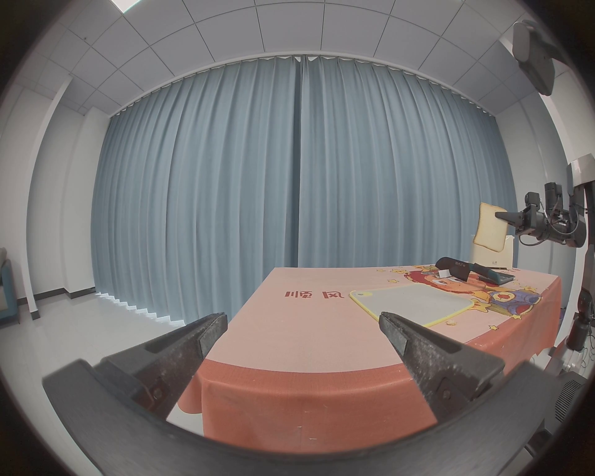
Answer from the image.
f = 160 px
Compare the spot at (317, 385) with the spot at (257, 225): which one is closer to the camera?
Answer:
the spot at (317, 385)
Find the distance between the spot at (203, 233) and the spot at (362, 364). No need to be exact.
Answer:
139 centimeters
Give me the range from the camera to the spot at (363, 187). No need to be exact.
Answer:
118 centimeters
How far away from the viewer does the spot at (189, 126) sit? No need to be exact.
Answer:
122 centimeters
